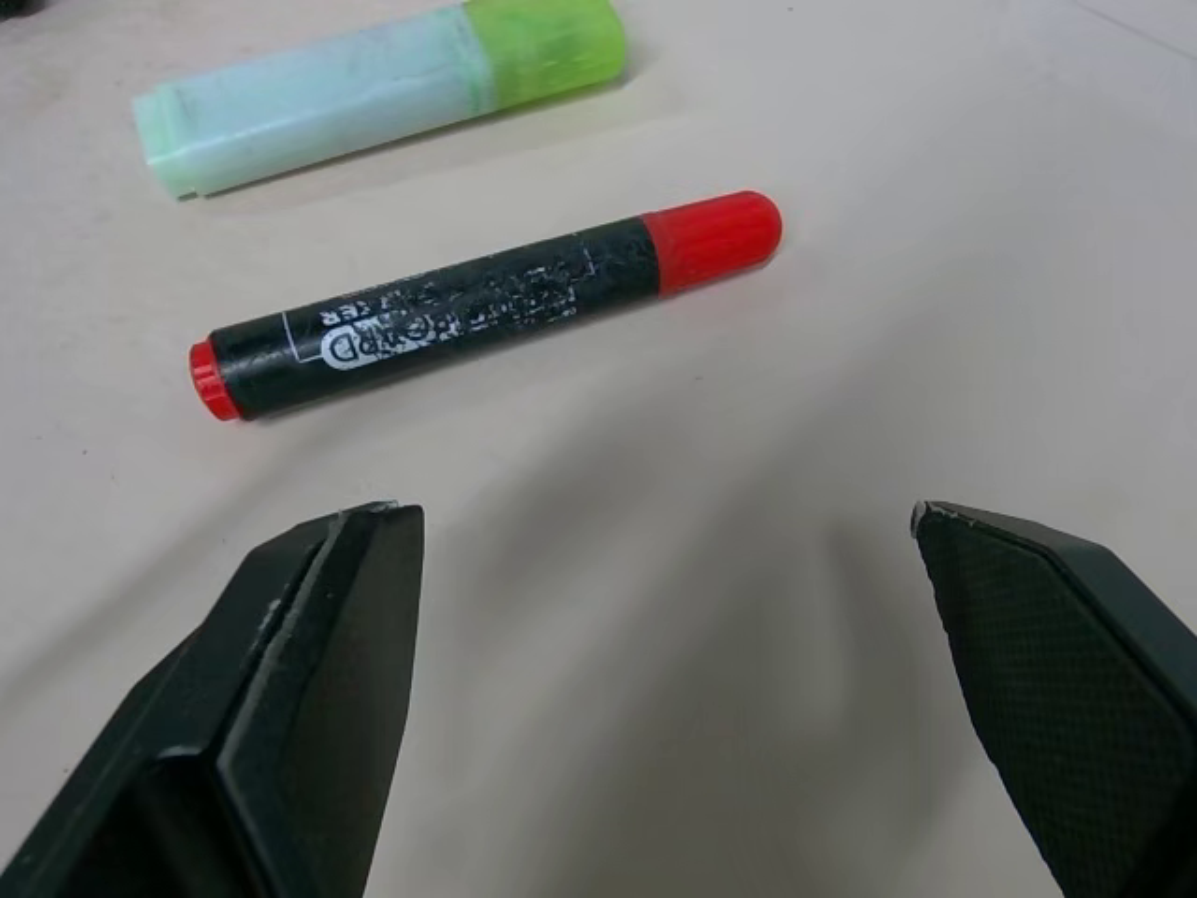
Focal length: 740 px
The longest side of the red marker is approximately 11.9 cm.
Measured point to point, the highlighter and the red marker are 6.0 cm apart.
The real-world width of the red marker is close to 1.8 cm.
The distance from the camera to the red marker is 13.9 cm.
